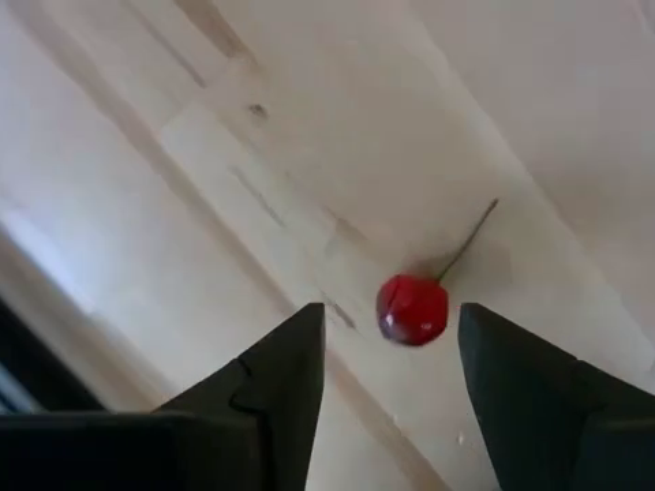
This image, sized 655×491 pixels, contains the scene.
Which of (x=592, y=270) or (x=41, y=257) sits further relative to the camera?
(x=41, y=257)

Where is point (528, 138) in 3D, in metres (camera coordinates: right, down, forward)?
(0.060, -0.032, 0.128)

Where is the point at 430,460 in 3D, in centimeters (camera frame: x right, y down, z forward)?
(3.9, 8.2, 16.5)

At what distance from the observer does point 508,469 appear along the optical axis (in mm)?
79

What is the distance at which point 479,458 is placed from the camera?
160 millimetres

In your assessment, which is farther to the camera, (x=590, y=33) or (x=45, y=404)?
(x=45, y=404)

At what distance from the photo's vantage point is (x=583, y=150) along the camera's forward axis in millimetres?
126

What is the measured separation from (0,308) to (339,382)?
140 mm

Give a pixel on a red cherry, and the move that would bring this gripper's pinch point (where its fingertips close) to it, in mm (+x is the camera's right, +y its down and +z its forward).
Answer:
[414, 310], offset (8, -1, 23)

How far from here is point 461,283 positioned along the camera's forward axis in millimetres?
145

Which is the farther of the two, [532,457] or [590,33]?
[590,33]

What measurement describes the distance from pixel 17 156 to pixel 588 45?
194 mm

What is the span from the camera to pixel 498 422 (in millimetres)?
82

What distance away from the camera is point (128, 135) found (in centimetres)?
15.6

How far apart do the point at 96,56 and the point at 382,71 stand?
0.313 feet

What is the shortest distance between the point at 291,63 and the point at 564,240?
0.102 metres

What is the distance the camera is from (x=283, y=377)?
0.068m

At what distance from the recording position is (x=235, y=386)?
0.215 feet
